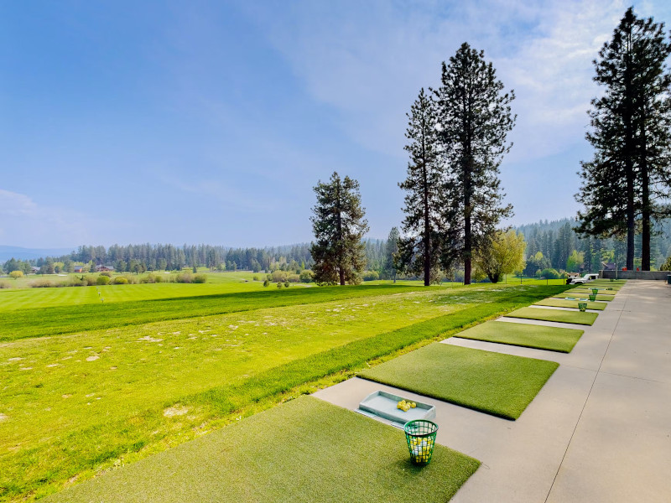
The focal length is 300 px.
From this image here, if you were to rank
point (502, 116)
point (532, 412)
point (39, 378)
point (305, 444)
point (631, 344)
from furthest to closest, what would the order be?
point (502, 116) > point (631, 344) > point (39, 378) > point (532, 412) > point (305, 444)

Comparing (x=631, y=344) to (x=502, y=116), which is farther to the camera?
(x=502, y=116)

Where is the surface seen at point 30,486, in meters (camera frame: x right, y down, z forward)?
(-2.32, 1.79, 2.27)

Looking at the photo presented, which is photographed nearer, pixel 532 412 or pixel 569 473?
pixel 569 473

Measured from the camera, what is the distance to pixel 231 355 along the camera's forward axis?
5.41 metres

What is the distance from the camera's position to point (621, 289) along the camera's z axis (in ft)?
49.2

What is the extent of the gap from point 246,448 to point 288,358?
2607 mm

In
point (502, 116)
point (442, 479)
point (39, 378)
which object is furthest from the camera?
point (502, 116)

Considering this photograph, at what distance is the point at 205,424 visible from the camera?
3.12 metres

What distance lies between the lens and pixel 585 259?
252ft

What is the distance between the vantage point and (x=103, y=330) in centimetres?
757

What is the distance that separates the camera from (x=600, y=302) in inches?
432

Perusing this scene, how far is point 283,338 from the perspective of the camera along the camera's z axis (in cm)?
665

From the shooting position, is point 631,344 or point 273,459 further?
point 631,344

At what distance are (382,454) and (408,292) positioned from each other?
14.2m

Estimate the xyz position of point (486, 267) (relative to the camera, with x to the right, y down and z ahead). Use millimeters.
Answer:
(13615, 1479, 27047)

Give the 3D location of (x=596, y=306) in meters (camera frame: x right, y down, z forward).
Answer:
(8.71, 1.83, 9.98)

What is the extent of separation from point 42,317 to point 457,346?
12347 millimetres

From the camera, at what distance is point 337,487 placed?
2.15 m

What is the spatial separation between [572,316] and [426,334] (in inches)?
192

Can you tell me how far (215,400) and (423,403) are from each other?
2452 mm

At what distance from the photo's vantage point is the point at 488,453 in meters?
2.53

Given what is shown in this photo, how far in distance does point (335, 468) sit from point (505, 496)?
121 cm
